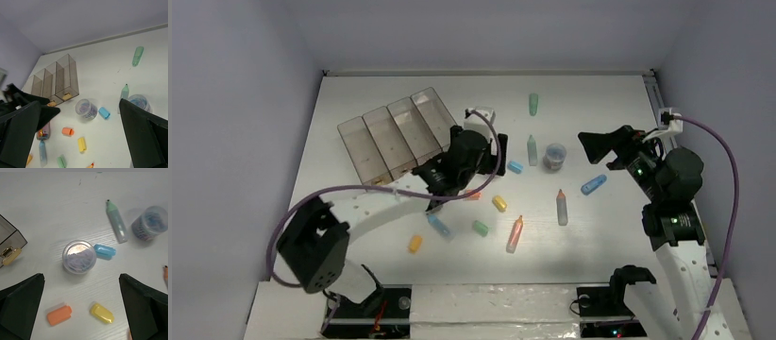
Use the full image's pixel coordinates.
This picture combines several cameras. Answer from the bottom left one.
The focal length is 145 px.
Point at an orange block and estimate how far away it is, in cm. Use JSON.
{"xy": [59, 314], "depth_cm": 25.8}
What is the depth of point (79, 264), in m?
0.249
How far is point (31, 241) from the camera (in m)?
0.293
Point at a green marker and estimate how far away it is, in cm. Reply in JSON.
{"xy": [116, 221], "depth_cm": 32.0}
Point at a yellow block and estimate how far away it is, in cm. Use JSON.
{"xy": [101, 313], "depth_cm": 27.1}
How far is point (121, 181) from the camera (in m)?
0.354
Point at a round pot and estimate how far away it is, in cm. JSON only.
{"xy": [79, 257], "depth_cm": 25.0}
